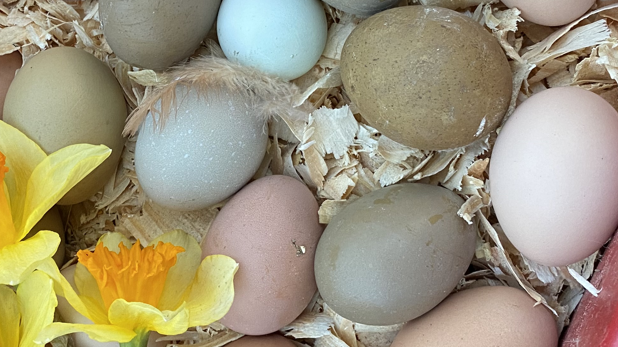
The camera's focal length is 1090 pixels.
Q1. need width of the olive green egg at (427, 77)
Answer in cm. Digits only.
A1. 4.2

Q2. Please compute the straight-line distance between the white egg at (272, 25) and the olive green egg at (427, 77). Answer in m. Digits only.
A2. 0.055

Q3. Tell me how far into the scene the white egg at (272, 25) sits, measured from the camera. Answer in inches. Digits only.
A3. 13.6

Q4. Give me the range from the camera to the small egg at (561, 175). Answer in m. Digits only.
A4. 0.313

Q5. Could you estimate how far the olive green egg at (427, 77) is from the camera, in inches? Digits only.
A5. 12.5

